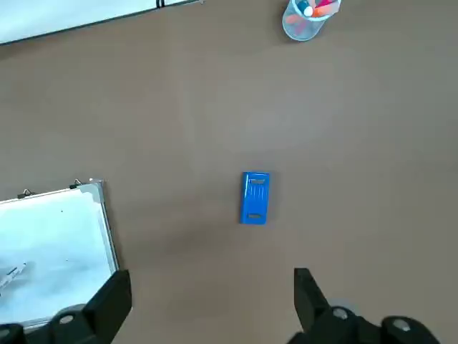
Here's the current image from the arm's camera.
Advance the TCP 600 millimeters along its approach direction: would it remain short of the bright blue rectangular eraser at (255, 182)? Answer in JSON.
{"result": false}

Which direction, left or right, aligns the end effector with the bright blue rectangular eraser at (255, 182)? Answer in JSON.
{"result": "right"}

